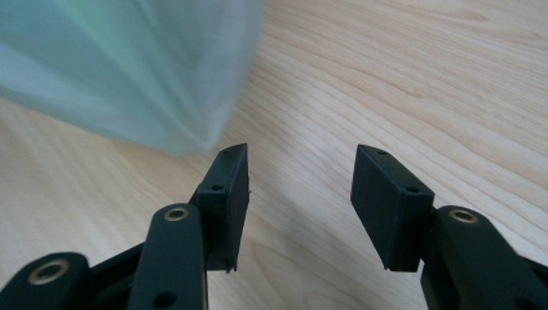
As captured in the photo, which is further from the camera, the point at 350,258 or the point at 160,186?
the point at 160,186

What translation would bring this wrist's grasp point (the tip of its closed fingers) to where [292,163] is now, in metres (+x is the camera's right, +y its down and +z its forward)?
(0.001, -0.002, 0.039)

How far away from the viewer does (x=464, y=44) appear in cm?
18.9

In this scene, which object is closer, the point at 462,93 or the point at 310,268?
the point at 310,268

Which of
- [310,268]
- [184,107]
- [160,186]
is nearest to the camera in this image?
[310,268]

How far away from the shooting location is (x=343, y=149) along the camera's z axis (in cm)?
15.4

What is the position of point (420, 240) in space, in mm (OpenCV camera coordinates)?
(38, 23, 73)

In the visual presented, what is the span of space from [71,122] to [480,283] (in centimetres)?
21.1

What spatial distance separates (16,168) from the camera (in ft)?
0.53

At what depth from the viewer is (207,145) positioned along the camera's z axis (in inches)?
6.33

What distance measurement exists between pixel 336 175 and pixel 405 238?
0.07 m

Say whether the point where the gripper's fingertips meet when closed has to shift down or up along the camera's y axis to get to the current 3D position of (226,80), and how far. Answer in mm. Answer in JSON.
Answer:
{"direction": "up", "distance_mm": 55}

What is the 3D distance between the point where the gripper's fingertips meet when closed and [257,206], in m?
0.04

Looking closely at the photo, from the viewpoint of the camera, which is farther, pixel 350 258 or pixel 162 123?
pixel 162 123

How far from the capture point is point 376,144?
15.4 cm

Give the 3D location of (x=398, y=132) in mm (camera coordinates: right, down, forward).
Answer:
(70, -12, 157)

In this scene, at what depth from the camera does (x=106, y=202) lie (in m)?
0.15

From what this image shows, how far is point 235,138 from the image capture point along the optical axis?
16.2 centimetres

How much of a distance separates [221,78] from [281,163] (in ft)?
0.24

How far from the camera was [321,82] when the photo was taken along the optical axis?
0.18 metres

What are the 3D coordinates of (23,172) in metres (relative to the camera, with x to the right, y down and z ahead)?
(-0.143, 0.010, 0.160)

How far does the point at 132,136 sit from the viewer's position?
0.17 m

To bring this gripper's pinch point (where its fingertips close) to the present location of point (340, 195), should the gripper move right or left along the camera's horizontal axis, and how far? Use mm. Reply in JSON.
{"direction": "right", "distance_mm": 25}

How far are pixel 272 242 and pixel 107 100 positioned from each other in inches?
5.34

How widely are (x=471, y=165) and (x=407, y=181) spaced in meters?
0.10

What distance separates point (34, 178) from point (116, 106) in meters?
0.06

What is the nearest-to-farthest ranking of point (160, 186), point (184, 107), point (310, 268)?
1. point (310, 268)
2. point (160, 186)
3. point (184, 107)
